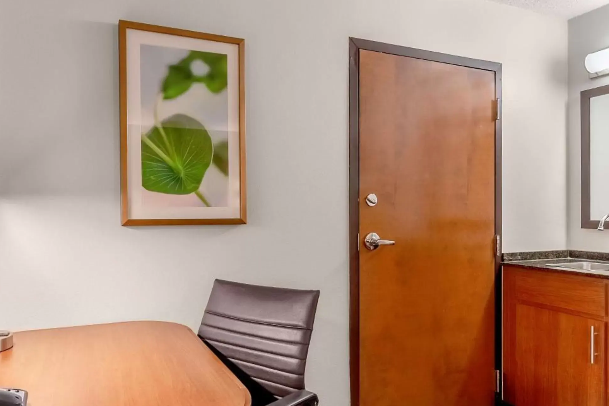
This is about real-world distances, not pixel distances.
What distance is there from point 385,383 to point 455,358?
49 centimetres

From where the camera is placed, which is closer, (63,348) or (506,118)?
(63,348)

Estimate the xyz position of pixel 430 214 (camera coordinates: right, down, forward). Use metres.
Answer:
(0.69, 0.07, 2.60)

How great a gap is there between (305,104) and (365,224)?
681 millimetres

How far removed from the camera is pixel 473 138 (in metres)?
2.74

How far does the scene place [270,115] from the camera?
7.28 ft

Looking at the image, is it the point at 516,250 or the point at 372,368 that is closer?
the point at 372,368

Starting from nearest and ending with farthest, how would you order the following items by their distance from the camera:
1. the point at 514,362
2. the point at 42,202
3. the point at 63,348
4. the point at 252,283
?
the point at 63,348 → the point at 42,202 → the point at 252,283 → the point at 514,362

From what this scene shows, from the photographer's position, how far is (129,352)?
1.37 m

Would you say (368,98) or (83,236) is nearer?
(83,236)

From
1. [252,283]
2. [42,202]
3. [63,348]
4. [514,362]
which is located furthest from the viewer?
[514,362]

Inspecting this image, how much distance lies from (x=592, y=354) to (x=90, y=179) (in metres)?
2.44

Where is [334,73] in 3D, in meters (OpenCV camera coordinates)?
(0.15, -0.65, 2.37)

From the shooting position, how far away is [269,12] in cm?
223

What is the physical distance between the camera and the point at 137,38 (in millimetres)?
1934

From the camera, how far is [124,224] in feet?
6.25

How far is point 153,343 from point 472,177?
201 centimetres

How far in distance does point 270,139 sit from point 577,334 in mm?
1810

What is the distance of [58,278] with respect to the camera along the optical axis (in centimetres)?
182

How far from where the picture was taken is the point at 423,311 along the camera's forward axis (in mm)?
2562

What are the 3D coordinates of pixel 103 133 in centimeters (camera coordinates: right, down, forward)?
(-81, -28, 190)

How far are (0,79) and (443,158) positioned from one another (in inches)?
83.6

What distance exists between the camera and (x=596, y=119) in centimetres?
291
